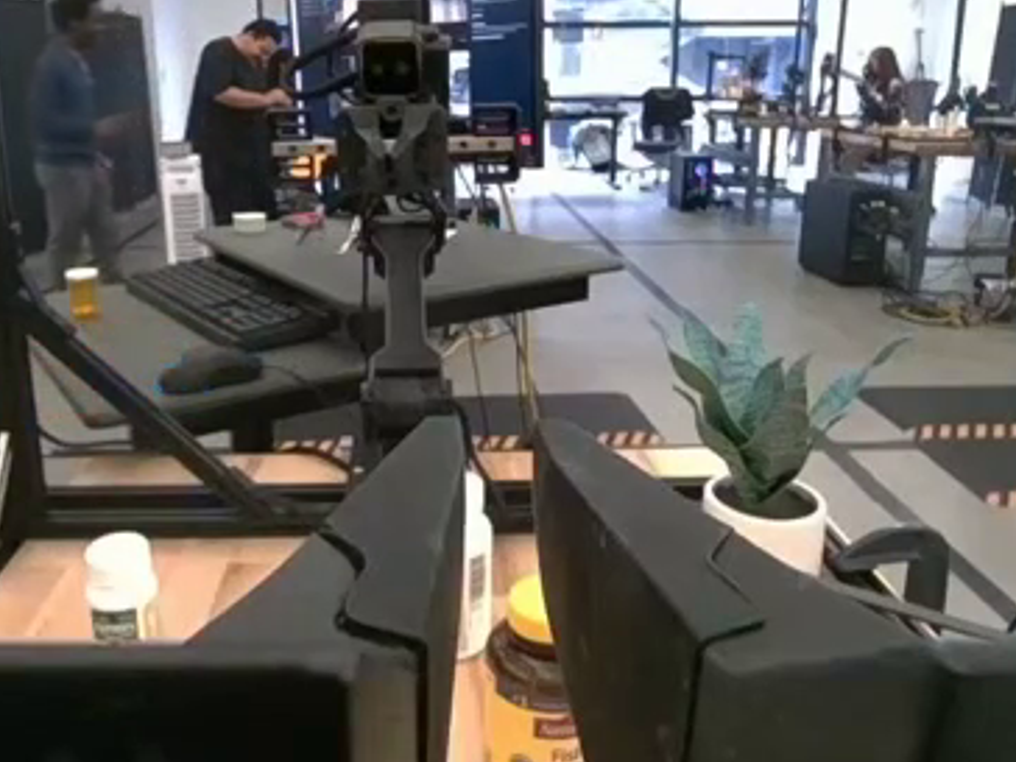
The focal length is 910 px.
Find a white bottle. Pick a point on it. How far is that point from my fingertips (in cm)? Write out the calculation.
Where the fingertips would meet: at (509, 450), depth ≈ 10.9 cm
White bottle: at (121, 556), depth ≈ 63.4 cm
Ahead = object depth - fingertip depth = 63.4 - 10.9 = 52.5 cm
Right of the fingertips ≈ -22.2 cm
Down from the fingertips ≈ 16.4 cm
Straight-line distance = √(ahead² + right² + down²) = √(52.5² + (-22.2)² + 16.4²) = 59.3 cm
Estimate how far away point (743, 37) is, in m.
5.529
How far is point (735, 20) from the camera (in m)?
5.513
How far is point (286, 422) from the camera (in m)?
1.091
